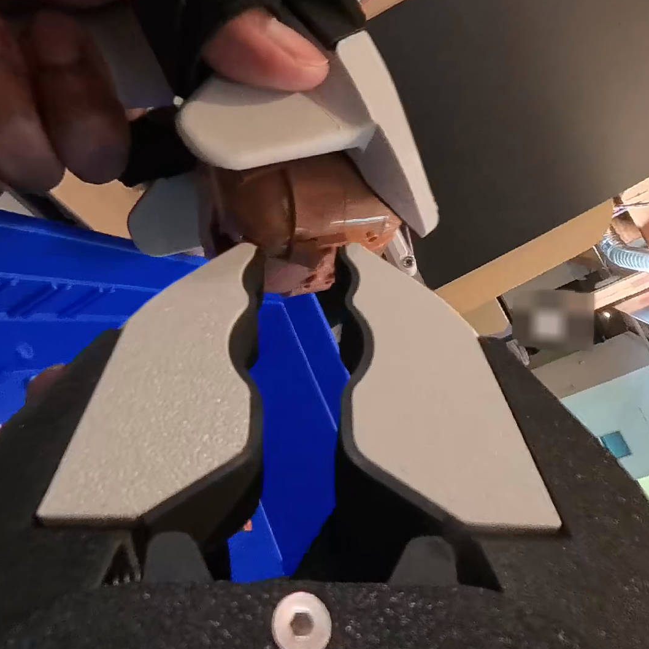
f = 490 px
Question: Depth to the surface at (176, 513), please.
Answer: It's roughly 6.7 cm from the lens.

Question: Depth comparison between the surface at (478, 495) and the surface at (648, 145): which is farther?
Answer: I think the surface at (648, 145).

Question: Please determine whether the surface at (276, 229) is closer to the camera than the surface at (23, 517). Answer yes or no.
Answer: no

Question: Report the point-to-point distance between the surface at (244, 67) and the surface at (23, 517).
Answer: Looks like 10.2 cm.

